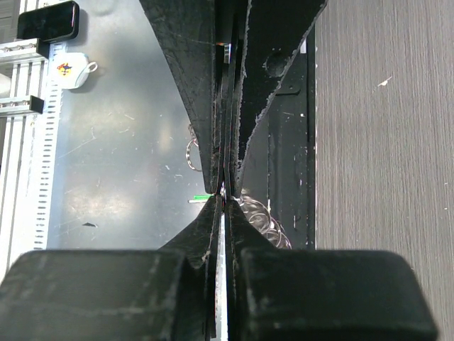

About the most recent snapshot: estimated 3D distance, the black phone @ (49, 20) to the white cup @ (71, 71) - 14 cm.
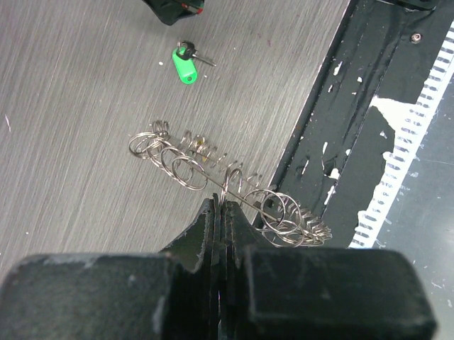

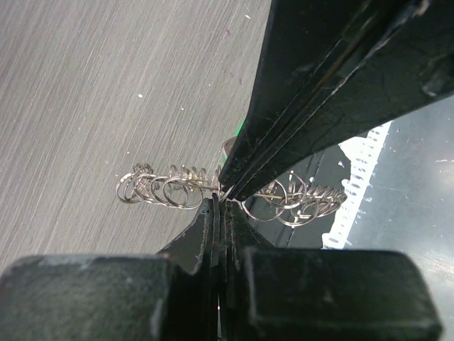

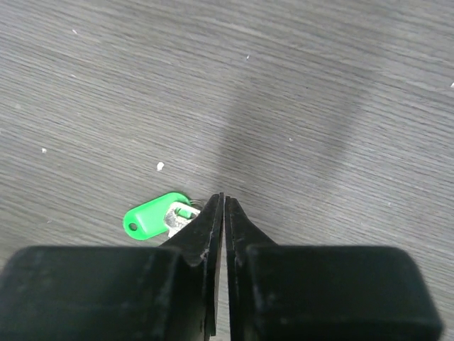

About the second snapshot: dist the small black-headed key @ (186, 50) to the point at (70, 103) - 18 cm.
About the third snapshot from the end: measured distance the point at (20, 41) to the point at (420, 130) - 53 cm.
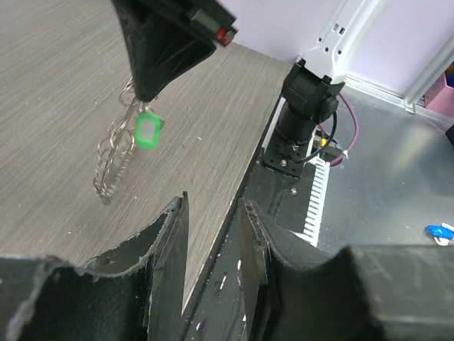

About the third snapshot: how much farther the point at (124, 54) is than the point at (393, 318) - 37 cm.
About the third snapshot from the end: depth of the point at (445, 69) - 5 cm.
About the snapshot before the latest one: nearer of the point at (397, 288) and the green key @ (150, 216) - The point at (397, 288).
